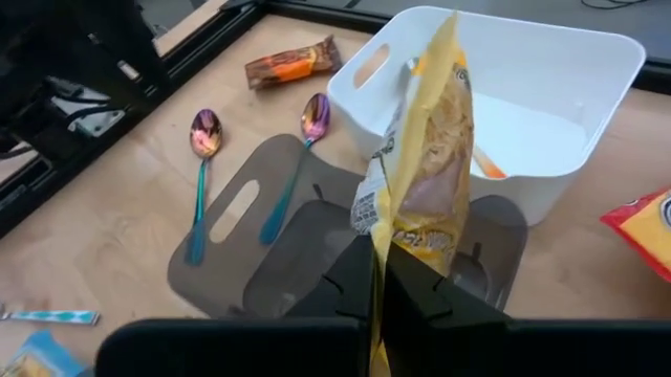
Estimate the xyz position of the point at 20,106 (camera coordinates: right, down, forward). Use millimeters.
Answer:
(-367, -98, 388)

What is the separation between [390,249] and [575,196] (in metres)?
0.24

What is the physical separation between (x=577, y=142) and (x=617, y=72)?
59mm

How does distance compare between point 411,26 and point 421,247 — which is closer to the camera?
point 421,247

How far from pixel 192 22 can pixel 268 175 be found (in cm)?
44.6

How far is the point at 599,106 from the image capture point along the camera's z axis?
0.26 m

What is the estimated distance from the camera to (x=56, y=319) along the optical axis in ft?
1.03

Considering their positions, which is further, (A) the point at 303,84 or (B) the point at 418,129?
(A) the point at 303,84

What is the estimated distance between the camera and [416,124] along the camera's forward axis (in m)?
0.10

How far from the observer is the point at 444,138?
0.336ft

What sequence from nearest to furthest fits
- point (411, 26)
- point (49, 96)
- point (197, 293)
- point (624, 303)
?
point (624, 303), point (197, 293), point (411, 26), point (49, 96)

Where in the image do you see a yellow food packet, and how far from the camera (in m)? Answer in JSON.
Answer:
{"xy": [425, 178], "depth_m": 0.101}

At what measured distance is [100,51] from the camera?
0.643ft

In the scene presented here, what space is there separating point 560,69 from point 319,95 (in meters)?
0.23

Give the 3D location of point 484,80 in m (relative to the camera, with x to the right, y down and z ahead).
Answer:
(0.141, -0.106, 0.320)

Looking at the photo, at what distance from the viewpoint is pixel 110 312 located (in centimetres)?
31.3

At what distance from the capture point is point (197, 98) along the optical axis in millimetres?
478

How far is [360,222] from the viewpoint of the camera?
0.10 meters
